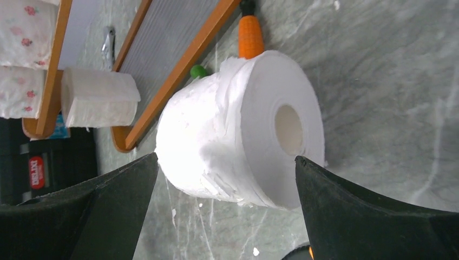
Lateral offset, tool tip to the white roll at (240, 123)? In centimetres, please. 0.9 cm to the right
